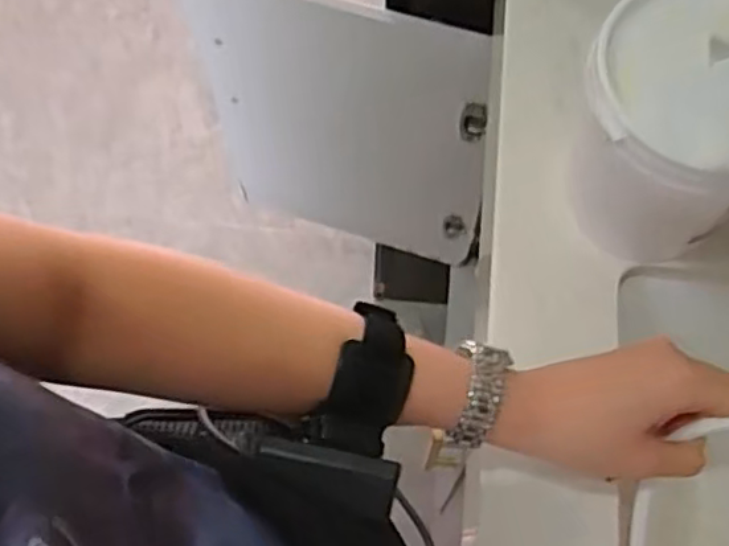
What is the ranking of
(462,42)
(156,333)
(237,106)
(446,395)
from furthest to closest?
(237,106) → (462,42) → (446,395) → (156,333)

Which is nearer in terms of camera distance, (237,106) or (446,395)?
(446,395)

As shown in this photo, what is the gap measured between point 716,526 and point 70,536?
47.2cm

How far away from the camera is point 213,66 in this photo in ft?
2.996

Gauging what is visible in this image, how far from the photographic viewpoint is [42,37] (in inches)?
66.72

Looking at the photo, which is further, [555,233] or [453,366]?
[555,233]

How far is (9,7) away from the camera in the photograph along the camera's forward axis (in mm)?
1718

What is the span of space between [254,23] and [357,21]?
0.106 metres

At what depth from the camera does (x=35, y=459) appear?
0.713 feet

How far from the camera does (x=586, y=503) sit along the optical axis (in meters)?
0.459

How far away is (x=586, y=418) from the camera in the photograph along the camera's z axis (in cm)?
38.6

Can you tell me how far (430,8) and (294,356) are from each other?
46.4 cm

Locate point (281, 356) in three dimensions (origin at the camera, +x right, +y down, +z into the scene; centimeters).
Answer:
(-3.7, 3.8, 36.1)

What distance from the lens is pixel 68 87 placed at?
1.657m

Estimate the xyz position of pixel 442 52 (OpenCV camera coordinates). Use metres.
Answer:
(0.082, -0.228, 0.861)

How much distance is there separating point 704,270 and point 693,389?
17.0cm

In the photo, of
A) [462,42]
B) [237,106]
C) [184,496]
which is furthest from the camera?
[237,106]

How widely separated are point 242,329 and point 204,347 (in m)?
0.018

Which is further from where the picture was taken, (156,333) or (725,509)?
(725,509)

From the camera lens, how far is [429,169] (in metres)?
0.986

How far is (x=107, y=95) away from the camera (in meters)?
1.637

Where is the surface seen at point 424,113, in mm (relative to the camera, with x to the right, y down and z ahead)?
(68, -179, 930)

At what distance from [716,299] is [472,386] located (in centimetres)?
24.5
